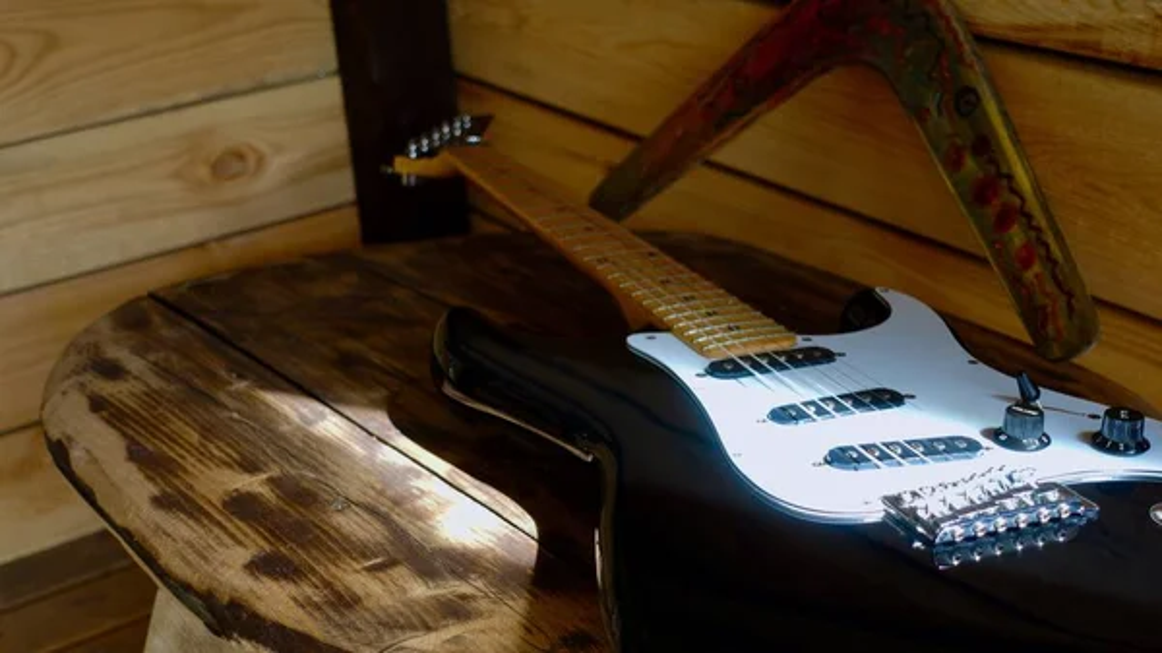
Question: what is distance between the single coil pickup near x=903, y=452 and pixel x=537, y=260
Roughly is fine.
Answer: 41 centimeters.

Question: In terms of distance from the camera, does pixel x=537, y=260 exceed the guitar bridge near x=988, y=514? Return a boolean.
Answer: True

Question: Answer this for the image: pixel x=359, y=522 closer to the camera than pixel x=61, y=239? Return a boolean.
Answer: True

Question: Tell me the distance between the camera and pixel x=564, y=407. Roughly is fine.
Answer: 91 centimeters.

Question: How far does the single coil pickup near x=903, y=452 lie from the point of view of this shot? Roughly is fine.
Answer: 86 centimeters.

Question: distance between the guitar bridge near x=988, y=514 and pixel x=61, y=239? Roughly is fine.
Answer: 68 centimeters.

